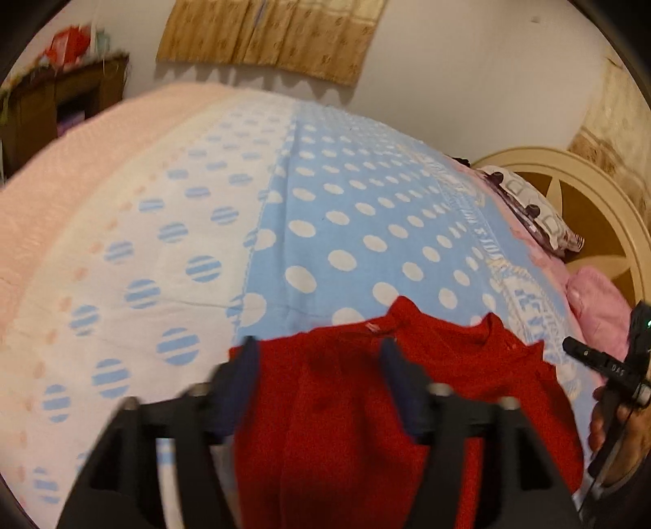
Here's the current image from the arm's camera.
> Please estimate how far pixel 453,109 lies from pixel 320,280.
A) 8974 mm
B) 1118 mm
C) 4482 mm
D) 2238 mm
D
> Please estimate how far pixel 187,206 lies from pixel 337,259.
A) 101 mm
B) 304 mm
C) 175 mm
C
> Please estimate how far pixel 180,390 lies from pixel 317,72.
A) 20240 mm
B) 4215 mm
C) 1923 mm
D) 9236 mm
C
